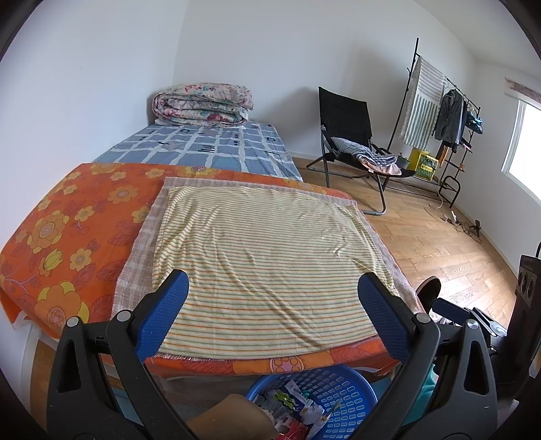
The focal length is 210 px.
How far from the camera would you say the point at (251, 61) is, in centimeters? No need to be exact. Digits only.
127
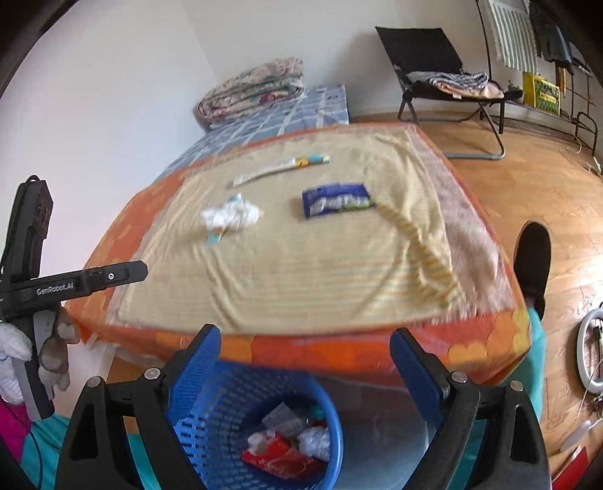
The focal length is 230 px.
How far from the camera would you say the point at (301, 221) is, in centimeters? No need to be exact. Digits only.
29
